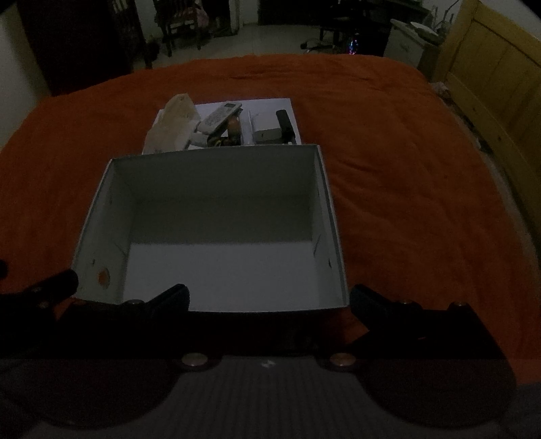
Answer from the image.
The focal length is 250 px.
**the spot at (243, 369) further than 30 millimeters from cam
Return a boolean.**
True

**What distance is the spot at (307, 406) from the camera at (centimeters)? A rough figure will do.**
Somewhere near 4 centimeters.

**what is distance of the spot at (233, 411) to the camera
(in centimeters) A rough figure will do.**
I'd estimate 4 centimeters.

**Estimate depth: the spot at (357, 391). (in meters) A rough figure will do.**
Close to 0.05 meters.

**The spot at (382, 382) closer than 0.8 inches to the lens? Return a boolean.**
False

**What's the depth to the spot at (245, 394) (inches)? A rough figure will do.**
It's roughly 2 inches from the lens.

